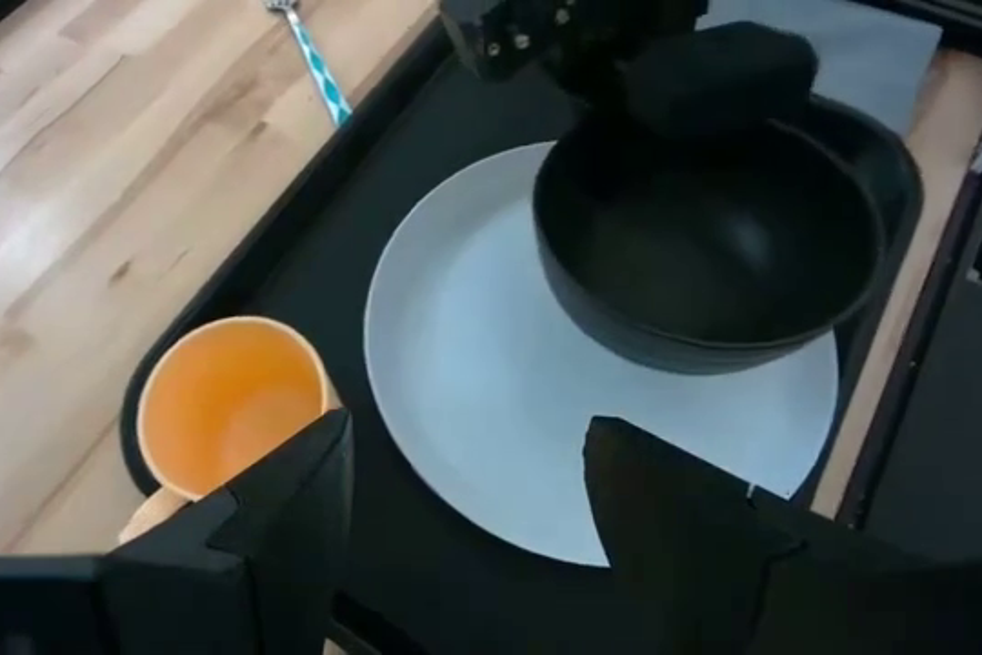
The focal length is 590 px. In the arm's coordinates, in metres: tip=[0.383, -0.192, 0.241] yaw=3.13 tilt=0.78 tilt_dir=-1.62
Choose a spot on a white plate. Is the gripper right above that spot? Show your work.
White plate: at (484, 401)
Where the gripper would land: (419, 549)
Error right in the picture ≈ 0.039 m
Error up in the picture ≈ 0.085 m
Picture right, in the arm's axes = (cos(yaw), sin(yaw)) = (cos(3.13), sin(3.13)) = (-1.000, 0.012)
Picture up, in the arm's axes = (-sin(yaw), cos(yaw)) = (-0.012, -1.000)
Move = error right * picture right + error up * picture up = 0.039 * (-1.000, 0.012) + 0.085 * (-0.012, -1.000) = (-0.040, -0.085) m
Goal = tip + move = (0.383, -0.192) + (-0.040, -0.085) = (0.343, -0.277) m
Distance to move = sqrt((-0.040)^2 + (-0.085)^2) = 0.094 m
Lined up (within 0.02 m)? 0.094 >= 0.02, so no
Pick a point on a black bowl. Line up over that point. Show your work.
Black bowl: at (711, 239)
Where the gripper would land: (419, 549)
Error right in the picture ≈ 0.154 m
Error up in the picture ≈ 0.151 m
Picture right, in the arm's axes = (cos(yaw), sin(yaw)) = (cos(3.13), sin(3.13)) = (-1.000, 0.012)
Picture up, in the arm's axes = (-sin(yaw), cos(yaw)) = (-0.012, -1.000)
Move = error right * picture right + error up * picture up = 0.154 * (-1.000, 0.012) + 0.151 * (-0.012, -1.000) = (-0.156, -0.149) m
Goal = tip + move = (0.383, -0.192) + (-0.156, -0.149) = (0.227, -0.341) m
Distance to move = sqrt((-0.156)^2 + (-0.149)^2) = 0.216 m
Lined up before moving (within 0.02 m)? 0.216 >= 0.02, so no
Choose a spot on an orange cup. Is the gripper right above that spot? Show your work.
Orange cup: at (231, 404)
Where the gripper would land: (419, 549)
Error right in the picture ≈ -0.110 m
Error up in the picture ≈ 0.077 m
Picture right, in the arm's axes = (cos(yaw), sin(yaw)) = (cos(3.13), sin(3.13)) = (-1.000, 0.012)
Picture up, in the arm's axes = (-sin(yaw), cos(yaw)) = (-0.012, -1.000)
Move = error right * picture right + error up * picture up = -0.110 * (-1.000, 0.012) + 0.077 * (-0.012, -1.000) = (0.109, -0.078) m
Goal = tip + move = (0.383, -0.192) + (0.109, -0.078) = (0.492, -0.270) m
Distance to move = sqrt(0.109^2 + (-0.078)^2) = 0.134 m
Lined up (within 0.02 m)? 0.134 >= 0.02, so no
